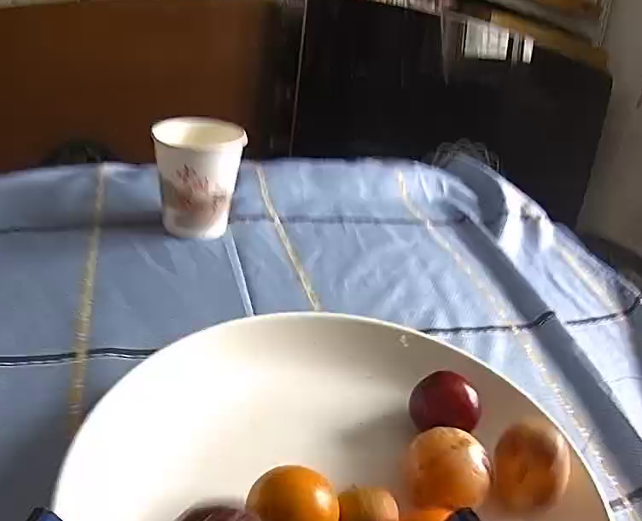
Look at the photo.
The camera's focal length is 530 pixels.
1. Pixel <285, 183> — depth? Measure in metres.
approx. 0.522 metres
2. delta depth pixel <542, 280> vs pixel <619, 353>? Measure in metres.
approx. 0.076 metres
3. I wonder if pixel <546, 379> is further away from the camera than pixel <337, 32>. Return a boolean.
false
4. So how far away from us is pixel <443, 58> in this picture? Measure in metres.
approx. 1.208 metres
5. Now find how far pixel <337, 32> is from pixel <285, 183>. Measure in metres.
approx. 0.740 metres
6. Quick one: depth of pixel <574, 194>? Measure in metres.
approx. 1.510 metres
